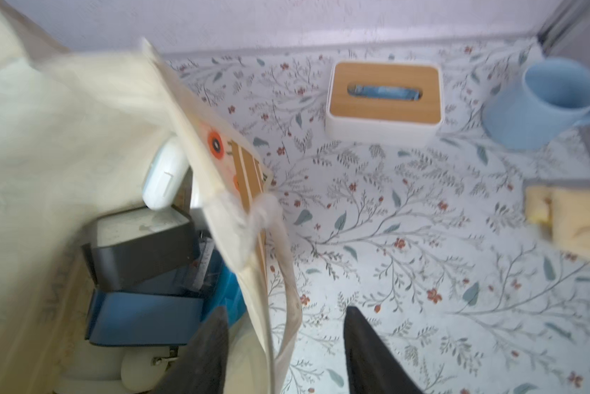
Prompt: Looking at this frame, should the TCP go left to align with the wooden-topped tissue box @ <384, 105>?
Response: No

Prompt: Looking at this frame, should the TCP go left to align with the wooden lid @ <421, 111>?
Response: No

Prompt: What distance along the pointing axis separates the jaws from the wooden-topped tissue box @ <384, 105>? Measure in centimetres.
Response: 33.4

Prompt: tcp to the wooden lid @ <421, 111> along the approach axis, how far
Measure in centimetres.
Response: 31.8

